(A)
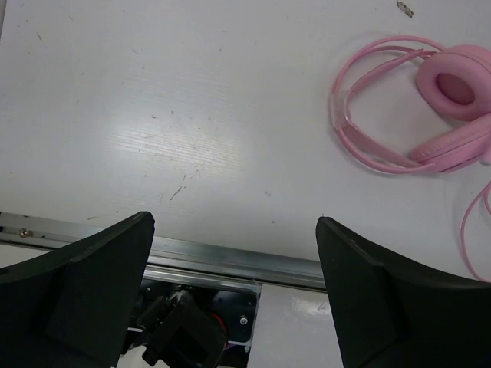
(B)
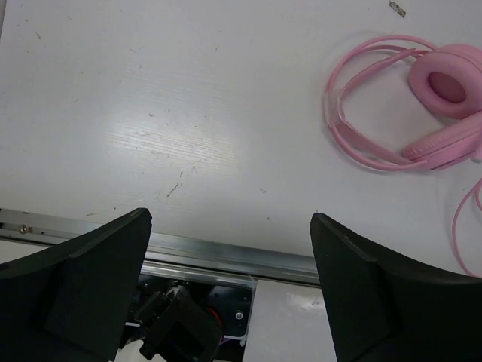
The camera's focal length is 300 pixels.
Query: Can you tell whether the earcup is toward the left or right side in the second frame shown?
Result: right
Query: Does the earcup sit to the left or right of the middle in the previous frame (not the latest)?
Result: right
